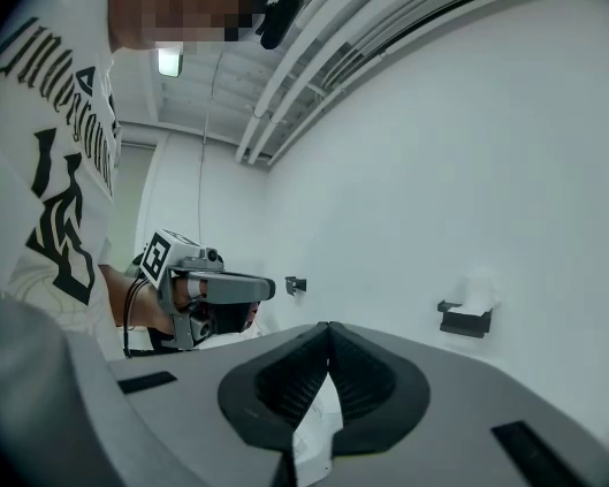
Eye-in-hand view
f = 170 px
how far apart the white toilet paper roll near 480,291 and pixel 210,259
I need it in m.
0.73 meters
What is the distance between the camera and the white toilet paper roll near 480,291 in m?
0.39 meters
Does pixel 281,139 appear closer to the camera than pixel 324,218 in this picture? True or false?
false
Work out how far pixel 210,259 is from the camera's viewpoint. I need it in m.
0.23 meters
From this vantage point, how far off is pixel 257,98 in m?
1.52 meters
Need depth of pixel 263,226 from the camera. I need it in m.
2.27 meters
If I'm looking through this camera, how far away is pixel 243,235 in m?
2.14 meters
